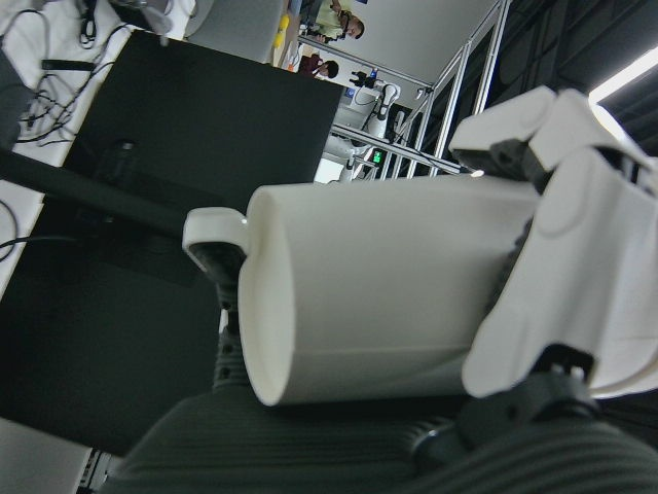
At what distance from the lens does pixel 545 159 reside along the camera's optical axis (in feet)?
0.337

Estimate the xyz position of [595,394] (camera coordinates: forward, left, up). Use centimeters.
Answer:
(11.9, -6.6, -3.6)

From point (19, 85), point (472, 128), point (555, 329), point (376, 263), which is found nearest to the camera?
point (555, 329)

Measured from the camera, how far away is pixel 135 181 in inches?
24.20

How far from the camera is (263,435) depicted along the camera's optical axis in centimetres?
10.7

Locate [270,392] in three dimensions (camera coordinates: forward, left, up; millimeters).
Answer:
(118, 15, -35)

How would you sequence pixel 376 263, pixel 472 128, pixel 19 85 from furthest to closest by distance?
pixel 19 85 > pixel 472 128 > pixel 376 263

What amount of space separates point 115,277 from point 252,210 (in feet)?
1.690

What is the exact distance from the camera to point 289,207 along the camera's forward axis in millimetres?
118

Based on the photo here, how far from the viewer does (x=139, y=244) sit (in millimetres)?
600

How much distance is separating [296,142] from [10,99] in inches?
13.65

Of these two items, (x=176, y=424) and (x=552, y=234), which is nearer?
(x=552, y=234)

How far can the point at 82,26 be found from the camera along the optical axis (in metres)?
0.742

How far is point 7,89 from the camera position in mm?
553

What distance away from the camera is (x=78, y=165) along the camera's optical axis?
620 millimetres

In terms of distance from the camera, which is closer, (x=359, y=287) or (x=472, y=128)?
(x=359, y=287)

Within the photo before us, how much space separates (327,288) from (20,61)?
706 millimetres

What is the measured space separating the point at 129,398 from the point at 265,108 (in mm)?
409

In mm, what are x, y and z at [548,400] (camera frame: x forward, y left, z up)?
(83, -38, -26)

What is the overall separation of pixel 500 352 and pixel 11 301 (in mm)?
655

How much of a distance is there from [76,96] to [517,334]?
857 mm

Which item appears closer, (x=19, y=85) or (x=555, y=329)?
(x=555, y=329)

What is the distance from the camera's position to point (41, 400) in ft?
1.841
